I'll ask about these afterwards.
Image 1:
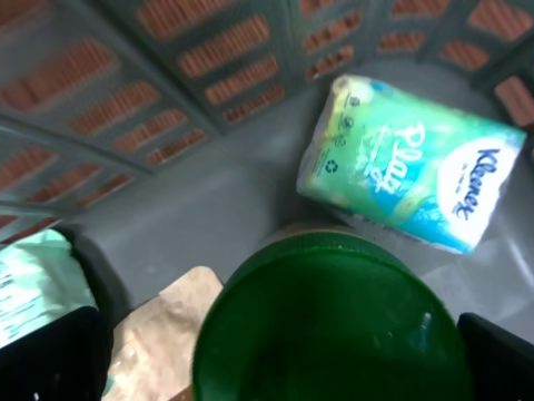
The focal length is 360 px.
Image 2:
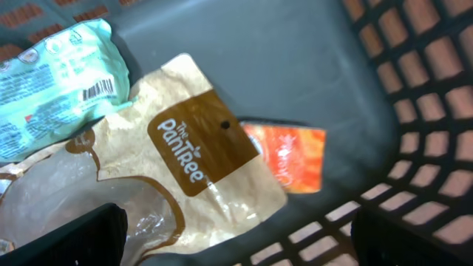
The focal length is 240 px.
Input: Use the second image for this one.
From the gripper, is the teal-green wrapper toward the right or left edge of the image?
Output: left
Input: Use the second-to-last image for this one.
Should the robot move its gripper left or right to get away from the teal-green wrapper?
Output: left
